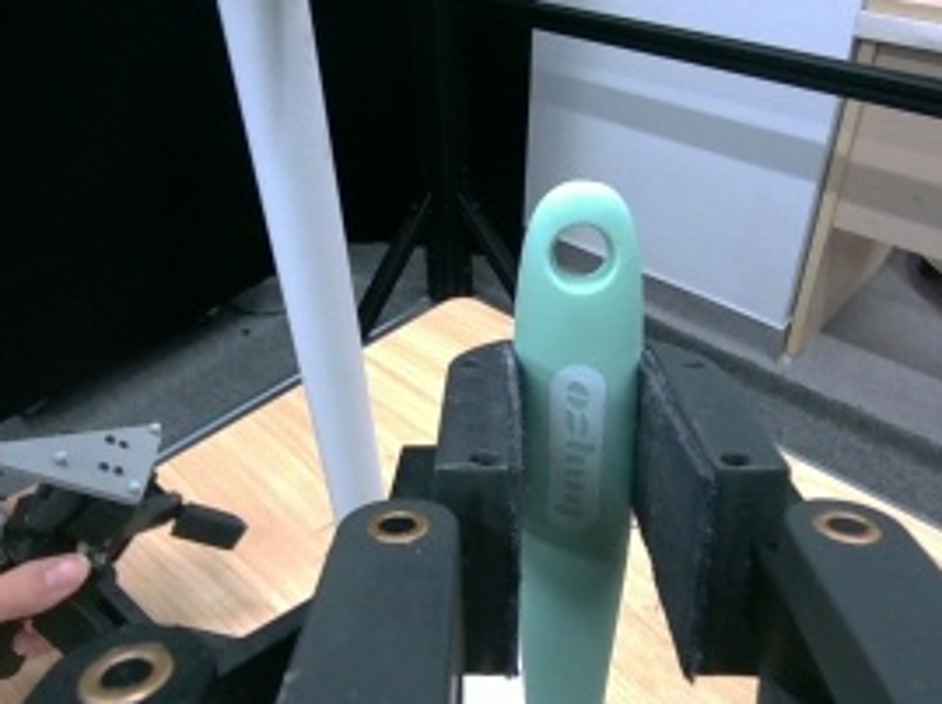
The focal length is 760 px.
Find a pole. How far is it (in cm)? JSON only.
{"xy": [295, 215], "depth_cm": 18.0}
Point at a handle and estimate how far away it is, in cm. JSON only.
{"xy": [576, 411], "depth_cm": 10.3}
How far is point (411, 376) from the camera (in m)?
0.678
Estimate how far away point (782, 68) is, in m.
1.044
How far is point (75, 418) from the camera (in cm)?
151.8
